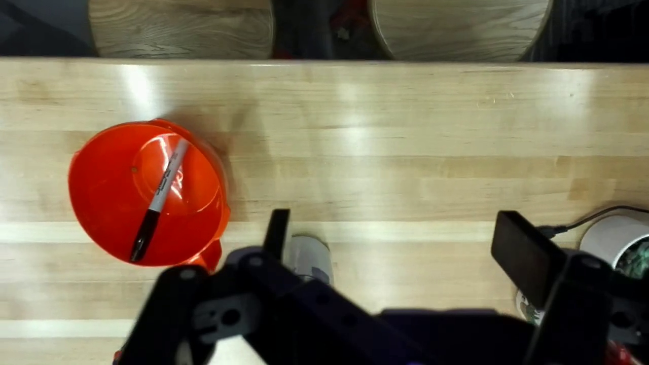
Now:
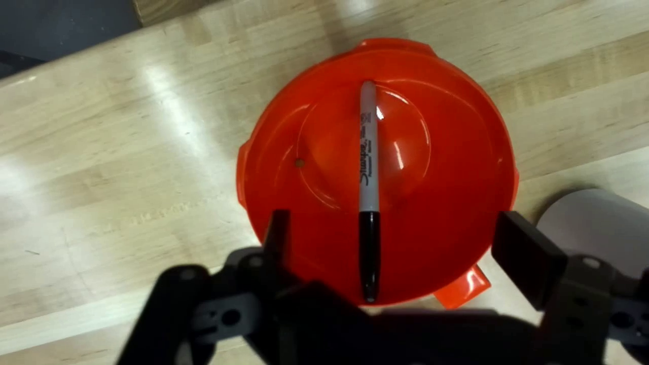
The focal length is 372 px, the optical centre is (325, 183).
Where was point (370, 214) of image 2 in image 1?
[152, 211]
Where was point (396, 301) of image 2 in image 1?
[147, 264]
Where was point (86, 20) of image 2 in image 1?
out of view
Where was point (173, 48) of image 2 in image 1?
[69, 76]
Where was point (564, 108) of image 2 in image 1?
[303, 185]
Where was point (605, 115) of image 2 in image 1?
[326, 196]
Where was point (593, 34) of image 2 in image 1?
[324, 148]
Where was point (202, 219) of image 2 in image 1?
[60, 187]
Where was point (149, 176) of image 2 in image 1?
[30, 148]
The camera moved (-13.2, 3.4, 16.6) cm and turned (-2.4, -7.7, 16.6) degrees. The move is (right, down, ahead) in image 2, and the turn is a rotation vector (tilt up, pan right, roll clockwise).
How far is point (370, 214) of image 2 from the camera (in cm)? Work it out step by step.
In image 1: (152, 211)
Lens distortion: small
With the camera's turn undone = (152, 211) rotated by (2.4, 7.7, -16.6) degrees = (221, 233)
Disparity in x = 221 - 370 = -149 px
Pixels from centre = 221 - 325 = -104 px
Depth = (focal length * move right - pixels from centre * move ahead) / disparity = (372 * (-13.2) - (-104) * 16.6) / (-149) = (-4910.4 - (-1726.4)) / (-149) = -3184 / (-149) = 21.4 cm
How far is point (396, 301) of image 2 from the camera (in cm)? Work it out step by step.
In image 1: (147, 264)
Lens distortion: small
With the camera's turn undone = (147, 264) rotated by (2.4, 7.7, -16.6) degrees = (232, 282)
Disparity in x = 232 - 396 = -164 px
Pixels from centre = 232 - 325 = -93 px
Depth = (focal length * move right - pixels from centre * move ahead) / disparity = (372 * (-13.2) - (-93) * 16.6) / (-164) = (-4910.4 - (-1543.8)) / (-164) = -3366.6 / (-164) = 20.5 cm
